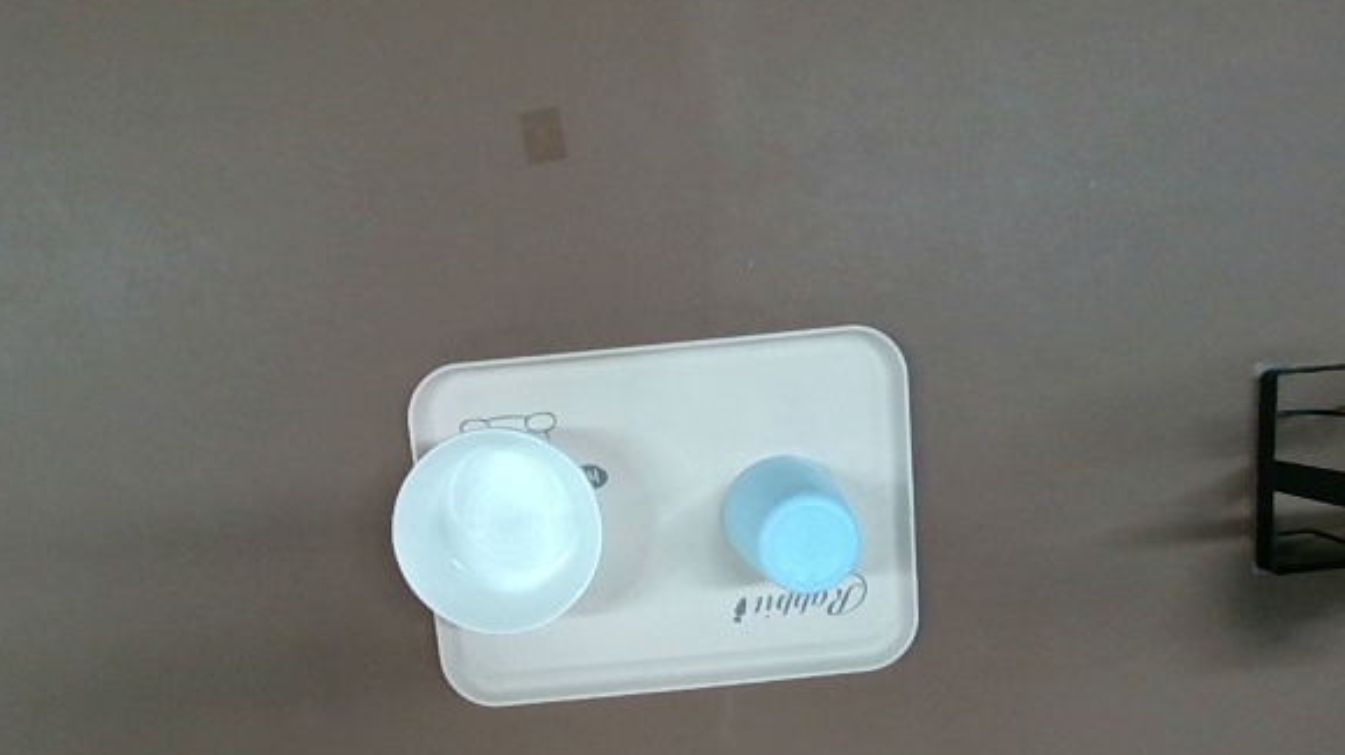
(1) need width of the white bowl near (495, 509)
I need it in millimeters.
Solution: I'd estimate 121 millimeters.
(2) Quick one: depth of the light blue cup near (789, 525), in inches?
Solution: 18.3 inches or so.
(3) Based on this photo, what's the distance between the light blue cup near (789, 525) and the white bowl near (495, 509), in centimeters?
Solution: About 18.4 centimeters apart.
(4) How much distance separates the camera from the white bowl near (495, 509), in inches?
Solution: 21.7 inches.
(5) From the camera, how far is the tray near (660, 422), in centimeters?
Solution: 56.1 centimeters or so.
